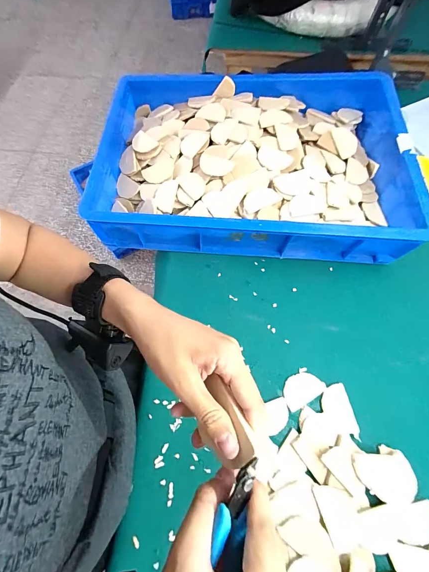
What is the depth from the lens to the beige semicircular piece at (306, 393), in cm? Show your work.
Edge pixels: (288, 408), (324, 382)
True span across the line of sight ≈ 7.3 cm
Apparent span = √((324 - 288)² + (408 - 382)²) = 44 px
Focal length ≈ 280 px
Depth = focal length × true span / apparent span = 280 × 7.3 / 44 = 46.5 cm
